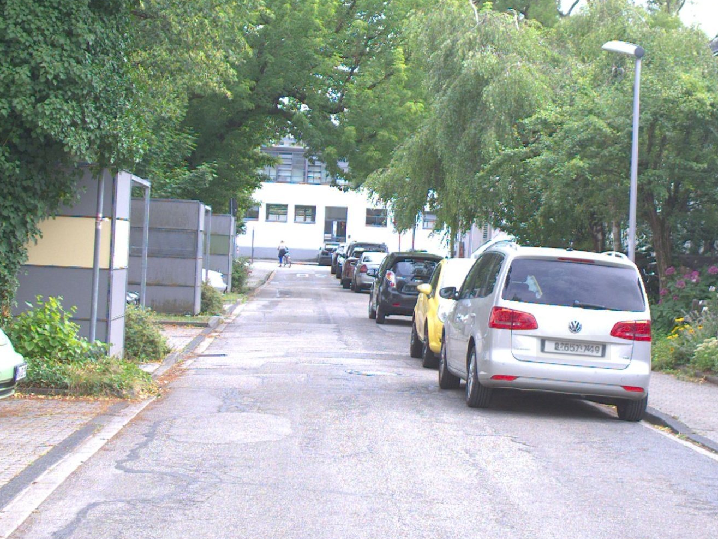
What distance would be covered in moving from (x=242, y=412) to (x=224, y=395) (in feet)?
6.81

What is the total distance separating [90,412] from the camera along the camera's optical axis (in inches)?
666

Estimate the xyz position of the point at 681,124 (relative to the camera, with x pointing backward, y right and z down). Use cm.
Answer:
(-2880, 496, -221)

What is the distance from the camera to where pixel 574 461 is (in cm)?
1426

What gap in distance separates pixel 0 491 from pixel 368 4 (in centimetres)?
4933

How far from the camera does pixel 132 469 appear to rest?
505 inches

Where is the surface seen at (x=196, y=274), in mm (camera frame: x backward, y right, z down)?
(-36578, -3194, 101)

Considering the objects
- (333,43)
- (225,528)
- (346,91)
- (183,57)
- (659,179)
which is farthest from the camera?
(346,91)

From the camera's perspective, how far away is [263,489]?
11721mm

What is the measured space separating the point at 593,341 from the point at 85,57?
18.1 ft

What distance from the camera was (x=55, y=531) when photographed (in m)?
10.00

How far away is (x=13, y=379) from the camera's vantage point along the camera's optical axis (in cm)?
1499

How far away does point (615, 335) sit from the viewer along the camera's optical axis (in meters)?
17.7

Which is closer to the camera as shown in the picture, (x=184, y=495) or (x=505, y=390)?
(x=184, y=495)

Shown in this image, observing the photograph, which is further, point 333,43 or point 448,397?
point 333,43

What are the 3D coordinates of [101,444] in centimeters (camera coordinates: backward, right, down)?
(-1428, -197, 133)

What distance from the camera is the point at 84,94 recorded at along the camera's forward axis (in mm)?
17851

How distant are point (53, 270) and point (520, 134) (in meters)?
15.4

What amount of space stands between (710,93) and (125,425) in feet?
50.7

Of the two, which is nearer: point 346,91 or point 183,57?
point 183,57

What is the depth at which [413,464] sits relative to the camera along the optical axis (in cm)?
1329

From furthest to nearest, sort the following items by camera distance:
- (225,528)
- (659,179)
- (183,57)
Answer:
(183,57)
(659,179)
(225,528)

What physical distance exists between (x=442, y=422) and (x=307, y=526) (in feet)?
22.2
